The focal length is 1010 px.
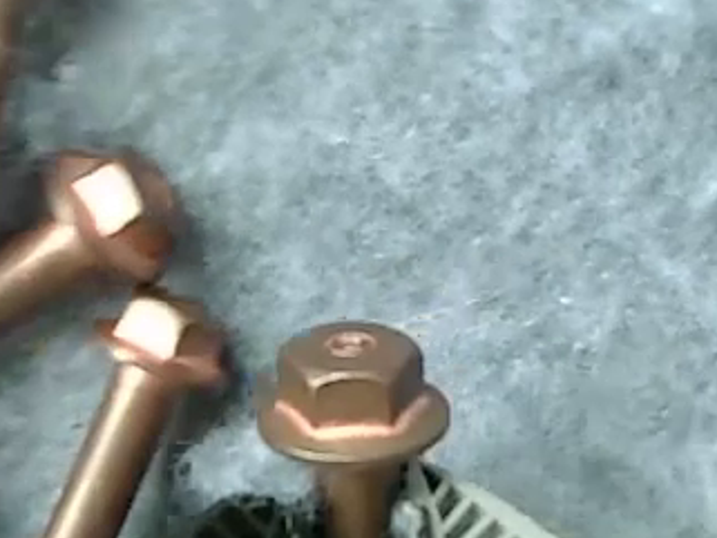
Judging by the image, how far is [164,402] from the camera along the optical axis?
5.35 inches

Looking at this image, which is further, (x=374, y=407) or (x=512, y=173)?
(x=512, y=173)

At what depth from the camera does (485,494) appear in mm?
118

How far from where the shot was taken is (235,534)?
0.116m

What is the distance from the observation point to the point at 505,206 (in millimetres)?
139

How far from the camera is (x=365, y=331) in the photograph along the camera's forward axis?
4.67 inches

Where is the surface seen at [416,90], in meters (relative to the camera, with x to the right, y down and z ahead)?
(0.008, -0.024, 0.137)

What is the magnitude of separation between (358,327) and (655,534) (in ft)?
0.196

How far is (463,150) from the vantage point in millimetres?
138

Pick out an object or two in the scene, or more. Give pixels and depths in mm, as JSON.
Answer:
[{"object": "copper-coloured bolt", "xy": [356, 407], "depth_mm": 110}]

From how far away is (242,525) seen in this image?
0.388 feet

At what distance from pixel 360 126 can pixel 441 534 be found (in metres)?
0.057

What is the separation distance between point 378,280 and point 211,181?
0.089 ft

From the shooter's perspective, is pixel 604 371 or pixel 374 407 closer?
pixel 374 407

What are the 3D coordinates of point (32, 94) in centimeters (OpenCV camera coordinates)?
(-4.5, -2.4, 14.2)

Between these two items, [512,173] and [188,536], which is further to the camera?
[512,173]

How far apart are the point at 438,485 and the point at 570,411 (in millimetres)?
29

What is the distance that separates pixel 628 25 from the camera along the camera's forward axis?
0.133 meters
